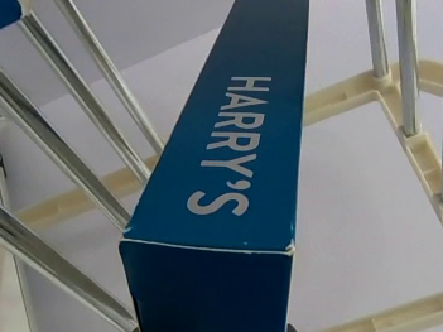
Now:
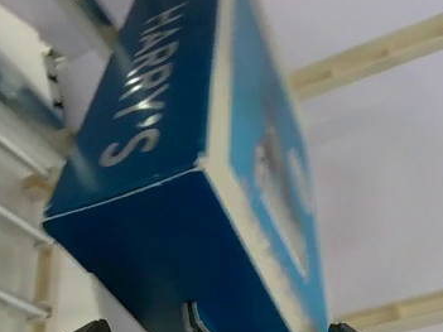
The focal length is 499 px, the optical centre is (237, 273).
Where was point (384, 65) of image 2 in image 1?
hidden
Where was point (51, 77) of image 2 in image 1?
out of view
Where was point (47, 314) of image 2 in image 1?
out of view
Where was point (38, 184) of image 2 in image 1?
out of view
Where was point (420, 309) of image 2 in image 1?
out of view
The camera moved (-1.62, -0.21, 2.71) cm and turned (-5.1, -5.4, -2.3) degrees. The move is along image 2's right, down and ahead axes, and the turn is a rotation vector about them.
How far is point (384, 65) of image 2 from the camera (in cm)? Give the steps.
Same point in image 1: hidden, so can't triangulate
Depth by eye ≈ 31.3 cm
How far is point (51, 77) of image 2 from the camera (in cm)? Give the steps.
Same point in image 1: out of view, so can't triangulate
Depth by eye ≈ 50.2 cm
